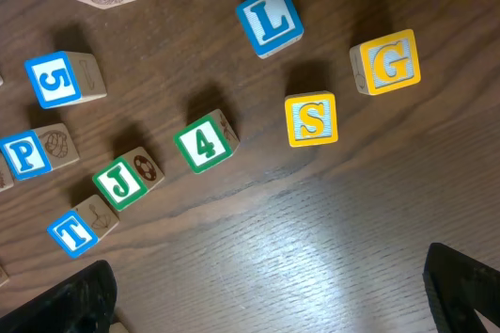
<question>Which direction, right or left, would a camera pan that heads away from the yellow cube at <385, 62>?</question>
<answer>Left.</answer>
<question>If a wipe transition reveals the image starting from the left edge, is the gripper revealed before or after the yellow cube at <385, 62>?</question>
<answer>Before.</answer>
